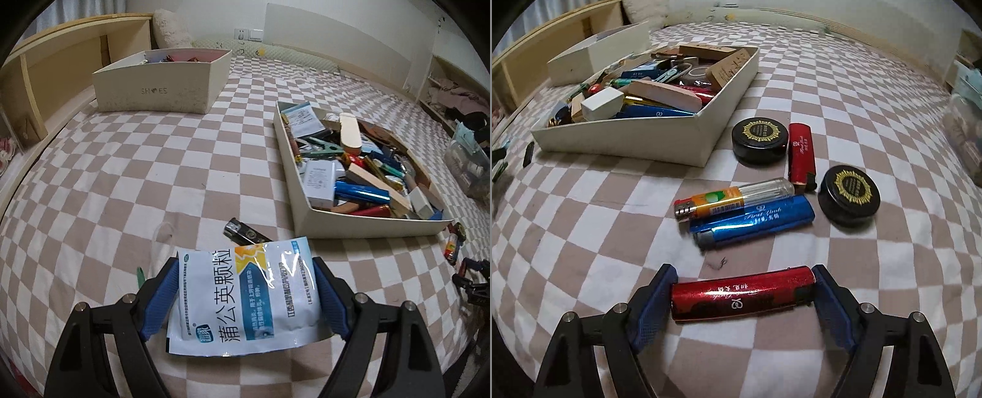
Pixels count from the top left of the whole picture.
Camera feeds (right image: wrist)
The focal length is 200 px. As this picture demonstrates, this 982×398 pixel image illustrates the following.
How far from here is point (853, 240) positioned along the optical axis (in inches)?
4.68

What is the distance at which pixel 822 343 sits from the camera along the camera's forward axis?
0.08m

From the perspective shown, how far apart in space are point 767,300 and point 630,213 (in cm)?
11.3

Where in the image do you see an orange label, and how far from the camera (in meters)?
(732,199), 0.126 meters

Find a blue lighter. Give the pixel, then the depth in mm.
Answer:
(755, 223), 121 mm

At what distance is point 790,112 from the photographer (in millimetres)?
212

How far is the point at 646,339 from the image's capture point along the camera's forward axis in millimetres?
59

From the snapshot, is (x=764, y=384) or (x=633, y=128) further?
(x=633, y=128)

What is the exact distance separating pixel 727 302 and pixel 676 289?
27 mm

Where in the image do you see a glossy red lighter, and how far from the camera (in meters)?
[742,298], 0.092 meters

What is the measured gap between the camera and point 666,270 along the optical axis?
0.321ft

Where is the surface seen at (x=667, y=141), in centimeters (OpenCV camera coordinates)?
(-5.4, -4.6, 14.5)

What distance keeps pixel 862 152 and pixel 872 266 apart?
123 mm

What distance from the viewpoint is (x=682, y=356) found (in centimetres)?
7.7

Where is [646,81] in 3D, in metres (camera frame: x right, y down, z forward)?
(-0.091, -0.120, 0.162)

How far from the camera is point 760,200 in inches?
5.07

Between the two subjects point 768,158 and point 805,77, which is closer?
point 768,158

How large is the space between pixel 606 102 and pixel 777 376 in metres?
0.24

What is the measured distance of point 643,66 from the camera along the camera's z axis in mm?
232
